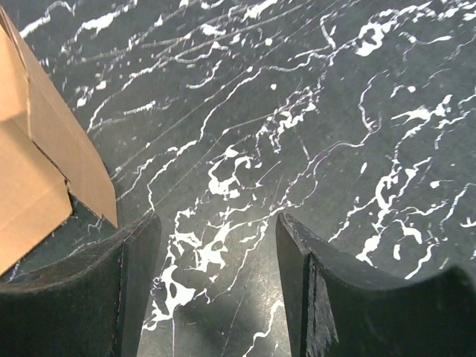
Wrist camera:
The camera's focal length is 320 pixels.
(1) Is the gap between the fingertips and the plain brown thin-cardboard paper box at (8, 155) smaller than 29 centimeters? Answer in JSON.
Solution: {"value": true}
